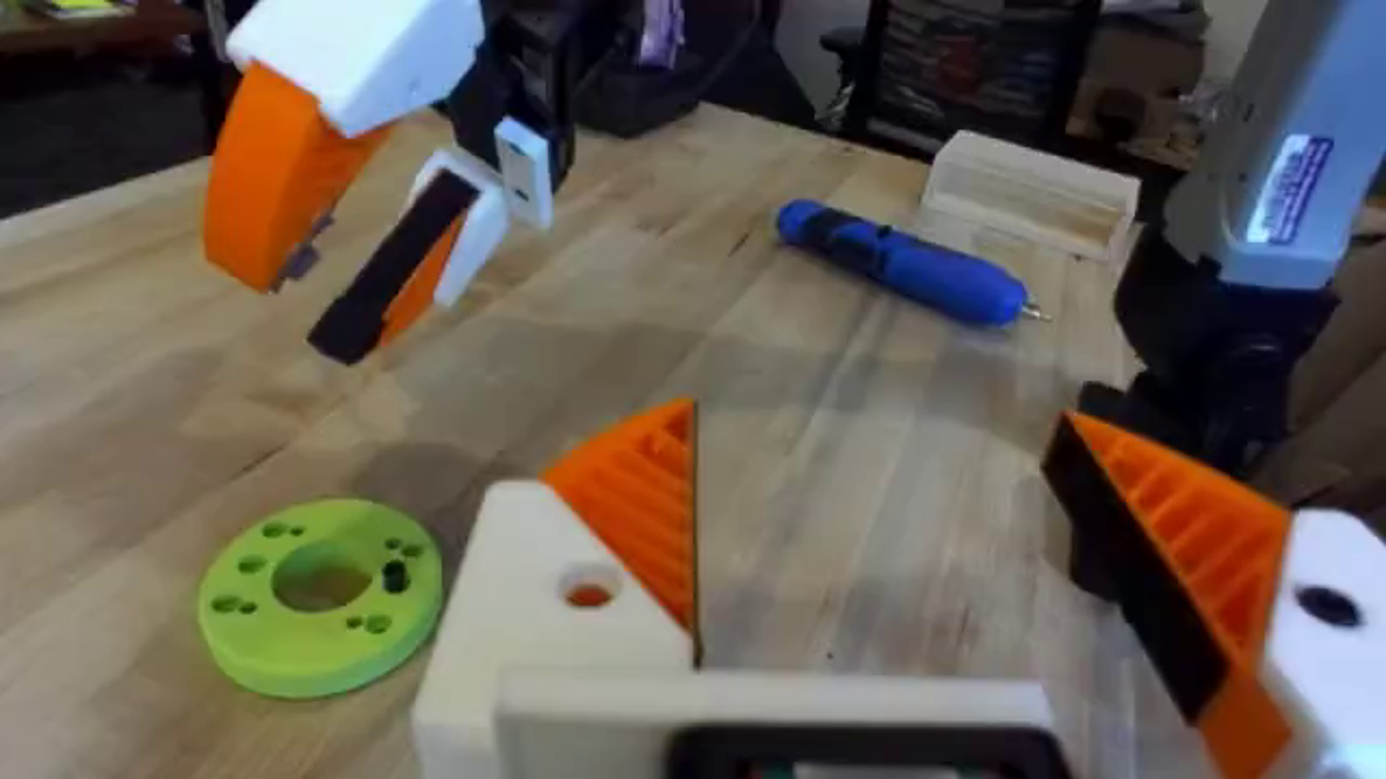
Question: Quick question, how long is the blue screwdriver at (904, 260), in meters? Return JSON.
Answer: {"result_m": 0.223}

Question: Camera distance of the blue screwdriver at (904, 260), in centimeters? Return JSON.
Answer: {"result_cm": 59.1}

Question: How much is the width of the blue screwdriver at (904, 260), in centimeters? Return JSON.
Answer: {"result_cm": 4.5}

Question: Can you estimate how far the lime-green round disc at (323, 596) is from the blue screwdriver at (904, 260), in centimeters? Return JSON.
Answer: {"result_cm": 45.1}

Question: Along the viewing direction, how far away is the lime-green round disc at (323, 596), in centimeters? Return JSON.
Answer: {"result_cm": 31.8}

